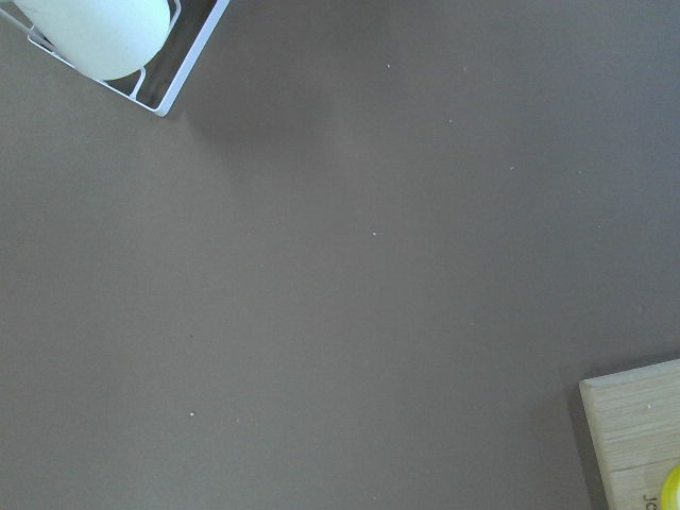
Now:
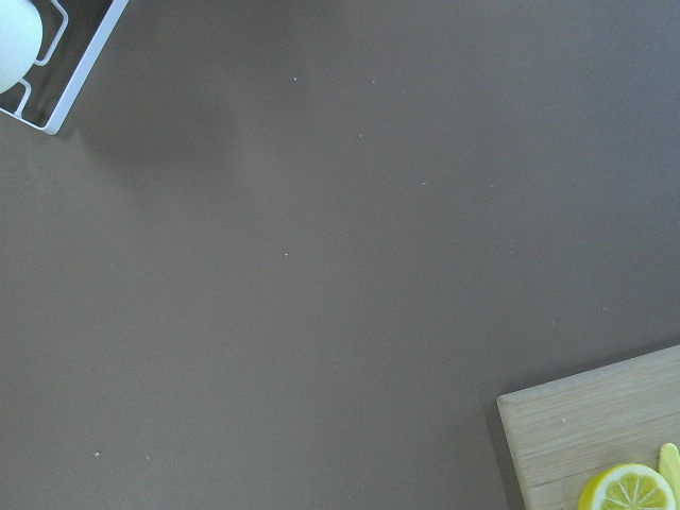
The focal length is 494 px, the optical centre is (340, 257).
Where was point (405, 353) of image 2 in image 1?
[488, 333]
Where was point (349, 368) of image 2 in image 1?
[432, 345]
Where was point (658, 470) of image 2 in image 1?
out of view
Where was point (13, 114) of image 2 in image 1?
[128, 96]
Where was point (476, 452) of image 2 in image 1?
[556, 434]
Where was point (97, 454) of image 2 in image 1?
[192, 414]
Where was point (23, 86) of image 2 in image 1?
[140, 71]
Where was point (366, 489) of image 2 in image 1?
[445, 463]
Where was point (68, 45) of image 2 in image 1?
[180, 33]
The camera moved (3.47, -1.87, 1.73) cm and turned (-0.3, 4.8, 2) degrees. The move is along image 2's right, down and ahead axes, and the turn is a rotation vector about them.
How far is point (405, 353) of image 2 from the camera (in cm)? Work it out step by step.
In image 1: (488, 333)
Lens distortion: small
With the camera's turn undone = (488, 333) rotated by (0.3, -4.8, -2) degrees = (446, 324)
Parallax in x = 446 - 405 = 41 px
Pixels from centre = 446 - 340 = 106 px
Depth = (focal length × move right - pixels from centre × move ahead) / parallax = (494 × 3.47 - 106 × 1.73) / 41 = (1714.18 - 183.38) / 41 = 1530.8 / 41 = 37.3 cm
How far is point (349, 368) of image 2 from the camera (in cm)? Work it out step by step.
In image 1: (432, 345)
Lens distortion: small
With the camera's turn undone = (432, 345) rotated by (0.3, -4.8, -2) degrees = (393, 339)
Parallax in x = 393 - 349 = 44 px
Pixels from centre = 393 - 340 = 53 px
Depth = (focal length × move right - pixels from centre × move ahead) / parallax = (494 × 3.47 - 53 × 1.73) / 44 = (1714.18 - 91.69) / 44 = 1622.49 / 44 = 36.9 cm
